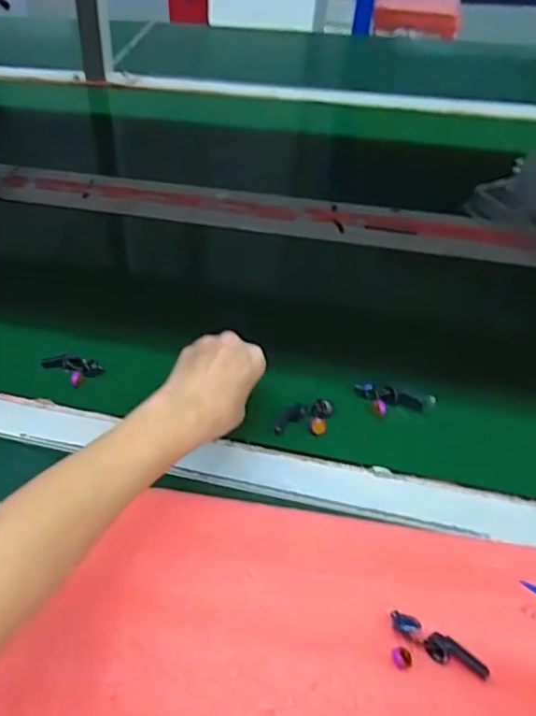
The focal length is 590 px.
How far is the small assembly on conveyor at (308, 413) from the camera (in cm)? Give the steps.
Edges: (277, 420), (334, 410)
True span ≈ 4.7 cm
Span in pixels = √((334 - 277)² + (420 - 410)²) = 58 px
Distance = focal length × true span / span in pixels = 590 × 4.7 / 58 = 47.8 cm
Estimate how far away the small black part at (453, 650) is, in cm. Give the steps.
Edges: (427, 636), (487, 680)
True span ≈ 4.4 cm
Span in pixels = √((487 - 427)² + (680 - 636)²) = 74 px
Distance = focal length × true span / span in pixels = 590 × 4.4 / 74 = 35.1 cm
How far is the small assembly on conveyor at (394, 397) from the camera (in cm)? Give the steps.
Edges: (353, 391), (435, 404)
True span ≈ 6.9 cm
Span in pixels = √((435 - 353)² + (404 - 391)²) = 83 px
Distance = focal length × true span / span in pixels = 590 × 6.9 / 83 = 49.0 cm
